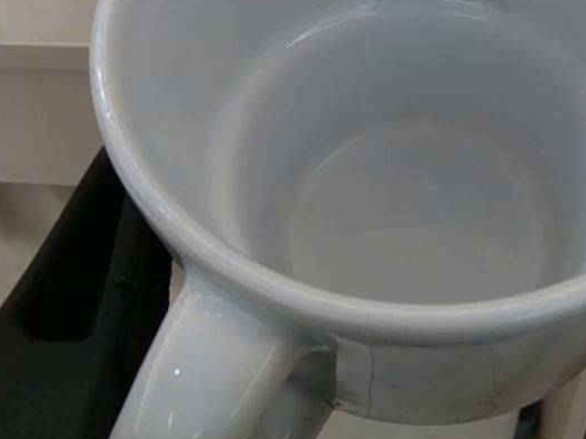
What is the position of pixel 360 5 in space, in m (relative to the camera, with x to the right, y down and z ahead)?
(0.012, -0.037, 0.123)

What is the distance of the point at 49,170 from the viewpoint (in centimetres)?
43.5

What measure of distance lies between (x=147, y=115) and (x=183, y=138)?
0.042 ft

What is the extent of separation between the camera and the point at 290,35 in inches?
4.80

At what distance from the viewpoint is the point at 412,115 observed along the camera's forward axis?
0.136m

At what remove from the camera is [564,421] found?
1.818ft

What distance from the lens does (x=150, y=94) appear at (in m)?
0.096

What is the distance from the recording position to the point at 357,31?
0.126 metres

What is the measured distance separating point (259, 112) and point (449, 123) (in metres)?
0.038

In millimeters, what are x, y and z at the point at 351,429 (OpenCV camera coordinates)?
(53, 188, 670)

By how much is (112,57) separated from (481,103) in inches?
2.83

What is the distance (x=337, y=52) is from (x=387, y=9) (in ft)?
0.037

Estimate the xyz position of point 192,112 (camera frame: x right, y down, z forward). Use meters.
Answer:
(-0.015, -0.016, 0.109)

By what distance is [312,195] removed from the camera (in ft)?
0.442

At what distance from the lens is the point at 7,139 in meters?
0.421

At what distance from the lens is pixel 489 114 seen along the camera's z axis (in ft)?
0.430
